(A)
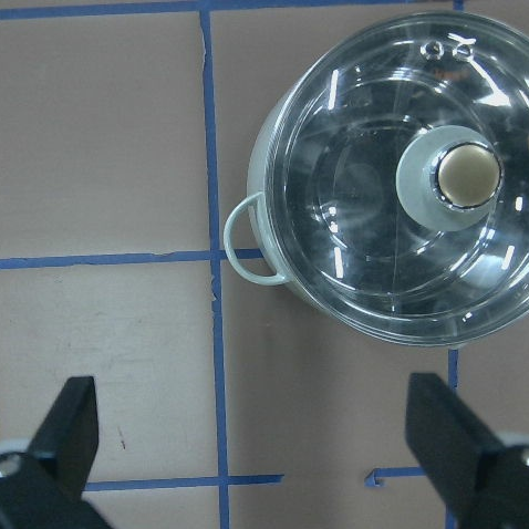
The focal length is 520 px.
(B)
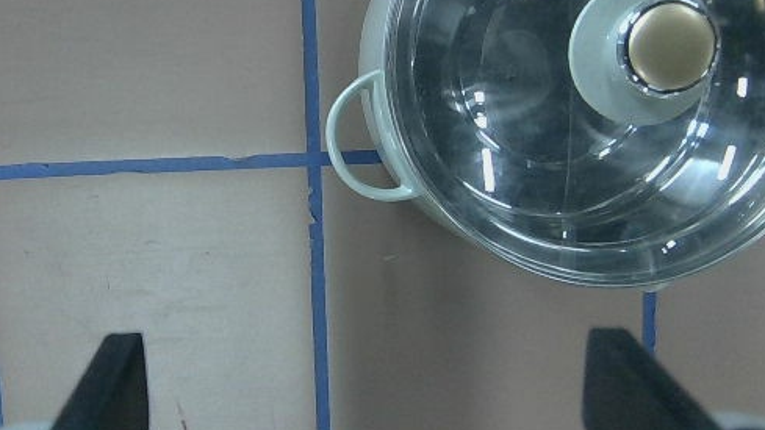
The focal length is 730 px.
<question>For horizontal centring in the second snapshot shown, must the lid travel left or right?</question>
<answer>left</answer>
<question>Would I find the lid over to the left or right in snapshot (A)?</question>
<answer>right</answer>
